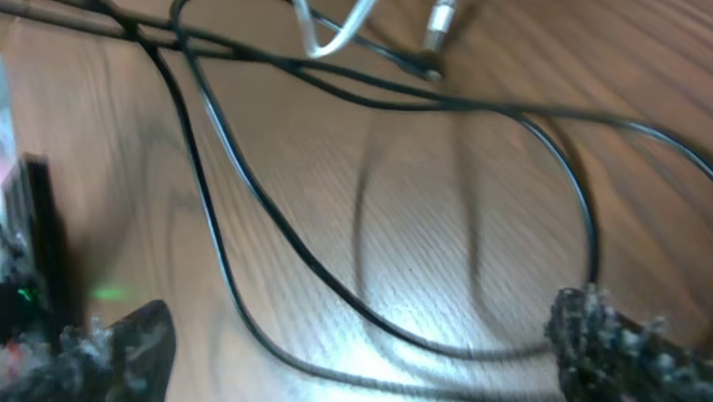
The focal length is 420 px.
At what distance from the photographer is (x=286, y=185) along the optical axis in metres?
0.29

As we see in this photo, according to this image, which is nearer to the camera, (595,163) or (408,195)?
(595,163)

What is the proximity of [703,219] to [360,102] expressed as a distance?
0.598ft

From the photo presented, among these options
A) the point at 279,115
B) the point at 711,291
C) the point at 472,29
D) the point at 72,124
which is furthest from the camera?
the point at 72,124

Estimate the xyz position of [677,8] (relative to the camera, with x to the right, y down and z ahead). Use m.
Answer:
(0.142, -0.085, 0.185)

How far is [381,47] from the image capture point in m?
0.27

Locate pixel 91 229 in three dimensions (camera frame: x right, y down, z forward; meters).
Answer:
(-0.265, 0.028, 0.418)

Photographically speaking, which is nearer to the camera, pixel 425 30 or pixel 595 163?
pixel 595 163

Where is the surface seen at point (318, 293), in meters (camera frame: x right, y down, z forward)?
(-0.023, 0.055, 0.256)

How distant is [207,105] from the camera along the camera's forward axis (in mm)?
355

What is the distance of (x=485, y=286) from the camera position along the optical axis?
0.21m

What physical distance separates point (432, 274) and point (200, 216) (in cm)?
19.7

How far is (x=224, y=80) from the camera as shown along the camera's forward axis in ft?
1.15

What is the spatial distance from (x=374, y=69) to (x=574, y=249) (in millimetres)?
156

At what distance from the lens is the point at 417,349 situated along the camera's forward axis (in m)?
0.22

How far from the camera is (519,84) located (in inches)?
8.52

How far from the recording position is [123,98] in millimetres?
438

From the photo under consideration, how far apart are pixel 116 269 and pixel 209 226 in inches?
4.94

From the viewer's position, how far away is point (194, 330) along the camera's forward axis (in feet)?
1.01

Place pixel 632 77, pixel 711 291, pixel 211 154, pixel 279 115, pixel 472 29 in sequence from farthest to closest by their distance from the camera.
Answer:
pixel 211 154 > pixel 279 115 > pixel 472 29 > pixel 632 77 > pixel 711 291

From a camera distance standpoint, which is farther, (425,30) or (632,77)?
(425,30)

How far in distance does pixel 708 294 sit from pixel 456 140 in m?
0.12

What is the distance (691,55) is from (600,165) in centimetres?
5.8
